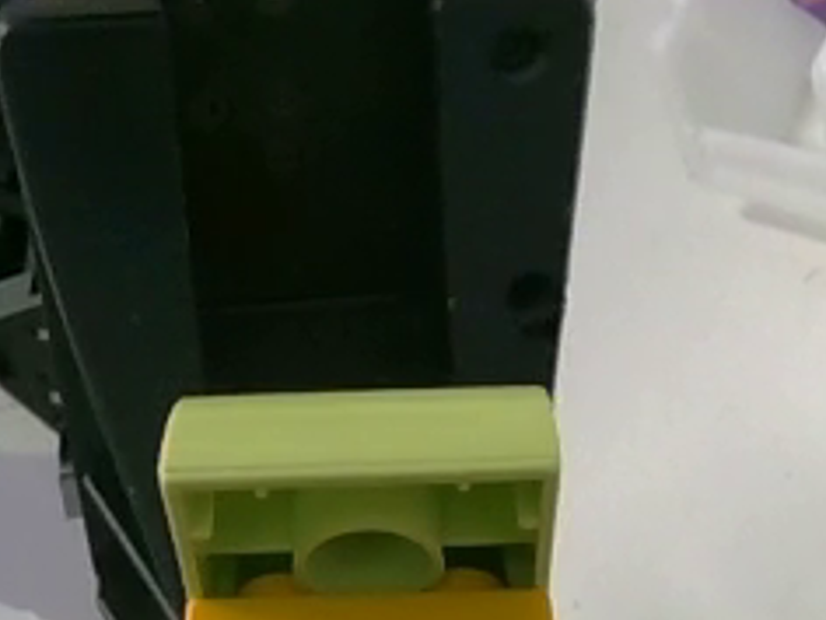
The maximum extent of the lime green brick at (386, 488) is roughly 32 millimeters.
